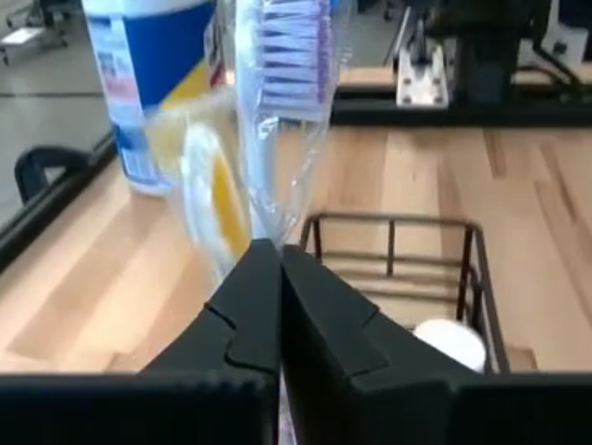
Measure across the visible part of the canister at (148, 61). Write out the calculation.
Actual span ≈ 9.1 cm
Opposite edges: (99, 71), (209, 50)
Apparent span = √((209 − 99)² + (71 − 50)²) = 112 px
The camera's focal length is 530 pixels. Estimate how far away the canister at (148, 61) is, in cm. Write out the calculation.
Distance = focal length × actual span ÷ apparent span = 530 × 9.1 ÷ 112 = 43.1 cm
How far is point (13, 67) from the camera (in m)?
4.103
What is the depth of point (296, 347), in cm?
8.4
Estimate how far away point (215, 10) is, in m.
0.424
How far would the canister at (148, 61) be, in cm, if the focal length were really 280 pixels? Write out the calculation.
Distance = focal length × actual span ÷ apparent span = 280 × 9.1 ÷ 112 = 22.8 cm
